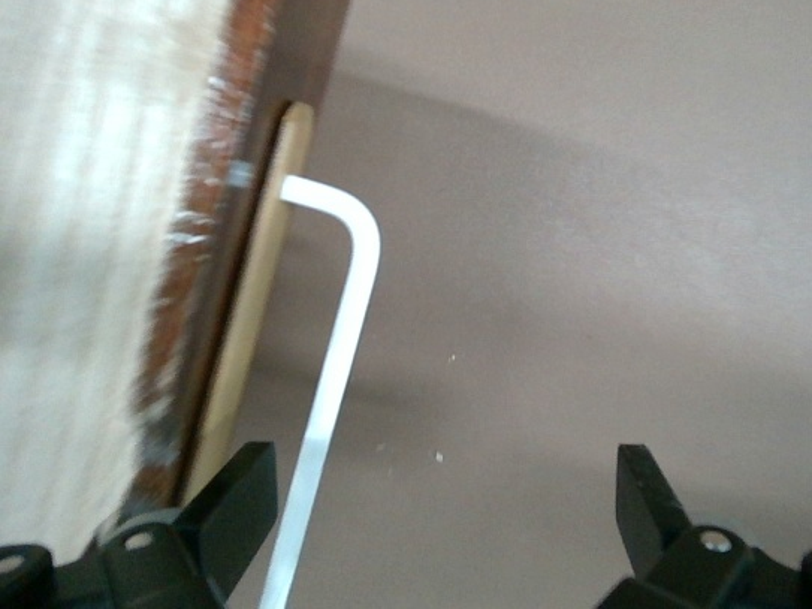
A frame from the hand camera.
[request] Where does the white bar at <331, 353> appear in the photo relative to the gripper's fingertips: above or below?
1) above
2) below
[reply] 1
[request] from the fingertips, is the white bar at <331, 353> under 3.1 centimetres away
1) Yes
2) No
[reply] 2
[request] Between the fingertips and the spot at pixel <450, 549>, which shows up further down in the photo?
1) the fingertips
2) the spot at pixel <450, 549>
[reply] 2
